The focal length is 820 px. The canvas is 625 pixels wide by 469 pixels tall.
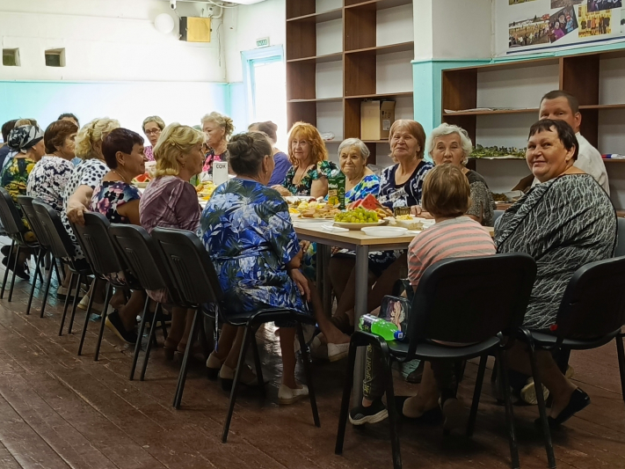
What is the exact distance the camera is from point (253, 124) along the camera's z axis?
725cm

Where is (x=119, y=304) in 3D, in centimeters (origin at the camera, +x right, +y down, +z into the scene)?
(-126, 46, 534)

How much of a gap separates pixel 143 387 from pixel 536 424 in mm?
1876

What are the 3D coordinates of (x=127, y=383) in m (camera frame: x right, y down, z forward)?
(-0.93, 0.75, 4.14)

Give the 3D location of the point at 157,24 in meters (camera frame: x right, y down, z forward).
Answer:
(-2.19, -2.97, 11.65)

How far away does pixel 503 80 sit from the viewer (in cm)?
705

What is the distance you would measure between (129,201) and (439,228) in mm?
2028

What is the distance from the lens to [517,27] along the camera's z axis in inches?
276

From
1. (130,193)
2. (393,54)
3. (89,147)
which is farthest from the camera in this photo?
(393,54)

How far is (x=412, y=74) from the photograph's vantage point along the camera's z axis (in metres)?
8.05

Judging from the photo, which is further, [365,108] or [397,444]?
[365,108]

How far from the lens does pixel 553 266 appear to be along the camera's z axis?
10.4 feet

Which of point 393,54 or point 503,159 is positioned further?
point 393,54

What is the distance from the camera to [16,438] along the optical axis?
11.1 feet

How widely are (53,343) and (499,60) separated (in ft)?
14.8

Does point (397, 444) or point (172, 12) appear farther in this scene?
point (172, 12)

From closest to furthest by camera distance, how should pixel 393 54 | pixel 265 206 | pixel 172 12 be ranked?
pixel 265 206, pixel 393 54, pixel 172 12

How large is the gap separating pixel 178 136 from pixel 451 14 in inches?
150

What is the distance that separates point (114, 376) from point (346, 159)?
1945 millimetres

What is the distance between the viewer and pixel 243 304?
351 centimetres

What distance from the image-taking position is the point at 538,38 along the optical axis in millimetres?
6797

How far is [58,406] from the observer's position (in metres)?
3.77

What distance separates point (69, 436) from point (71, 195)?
1.99 metres
